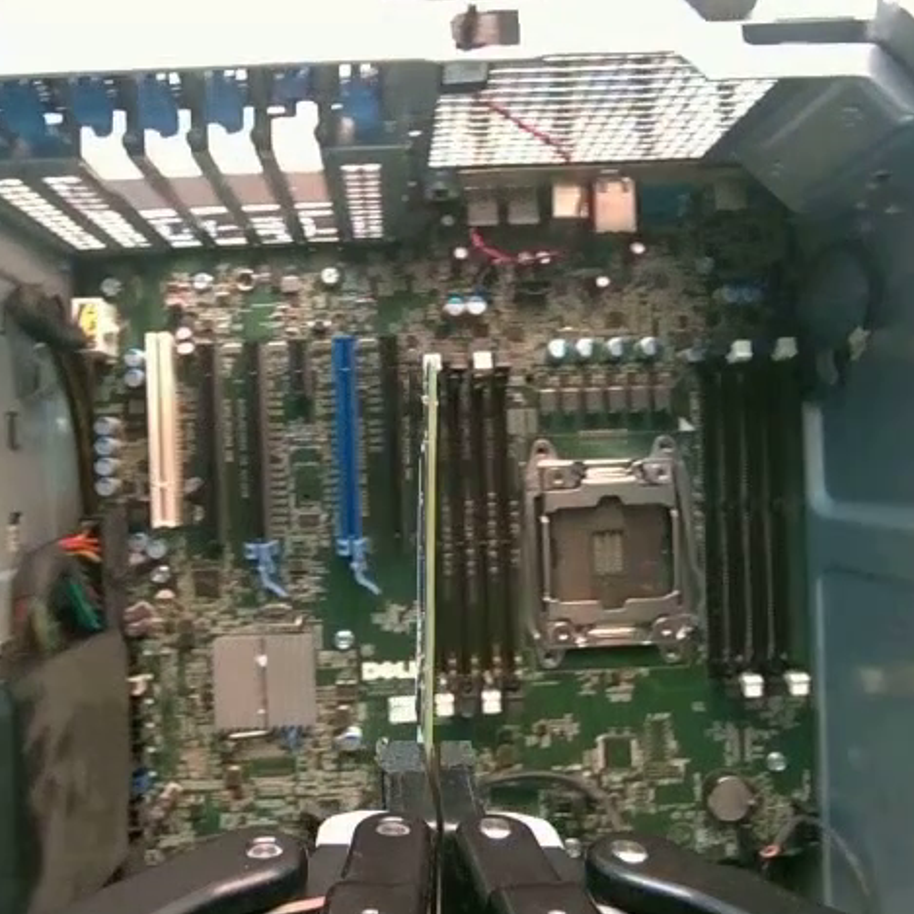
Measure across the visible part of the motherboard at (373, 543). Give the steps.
Physical size ≈ 30.5 cm
Edge pixels: (124, 559), (798, 516)
Size in the image = √((798 - 124)² + (559 - 516)²) = 675 px
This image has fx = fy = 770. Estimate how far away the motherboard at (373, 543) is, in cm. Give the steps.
Depth = focal length × physical size / size in the image = 770 × 30.5 / 675 = 34.8 cm
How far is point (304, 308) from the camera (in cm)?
35.0
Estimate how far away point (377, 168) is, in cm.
25.8
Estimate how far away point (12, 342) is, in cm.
29.3
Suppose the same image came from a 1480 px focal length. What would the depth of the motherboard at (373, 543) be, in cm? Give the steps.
Depth = focal length × physical size / size in the image = 1480 × 30.5 / 675 = 66.9 cm
